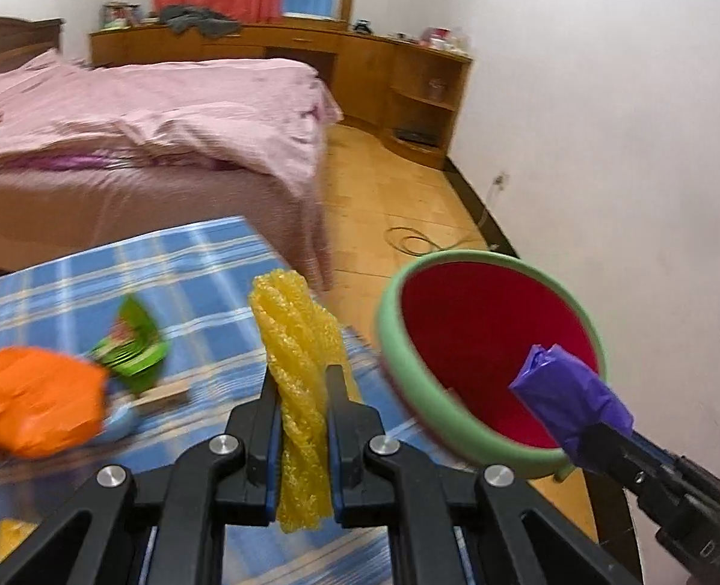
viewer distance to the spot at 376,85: 8.2 ft
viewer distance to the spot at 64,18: 5.2 ft
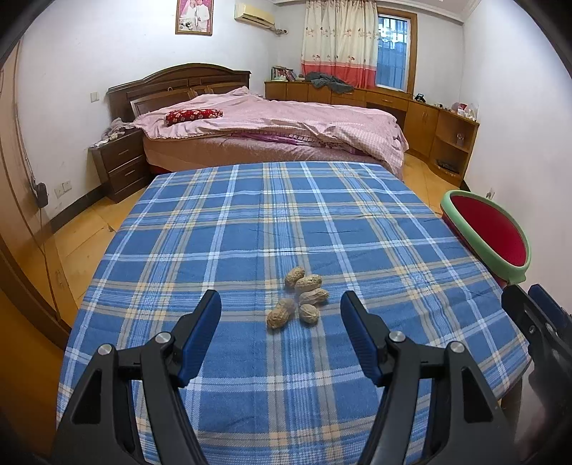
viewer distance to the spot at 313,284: 0.7 ft
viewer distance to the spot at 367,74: 8.0 ft
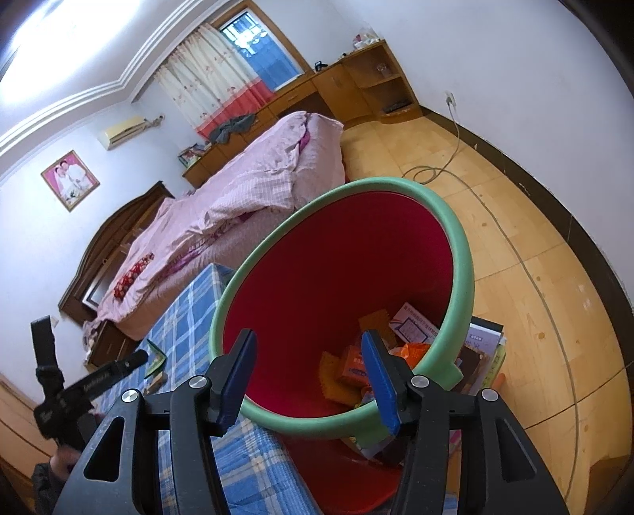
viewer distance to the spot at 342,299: 1.2 ft
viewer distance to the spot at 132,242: 6.8 ft
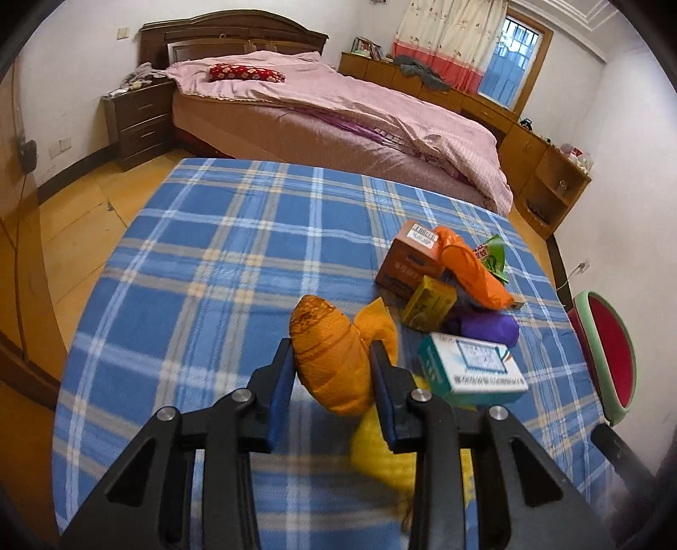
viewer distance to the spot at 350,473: 0.4 ft
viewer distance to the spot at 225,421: 0.2 ft
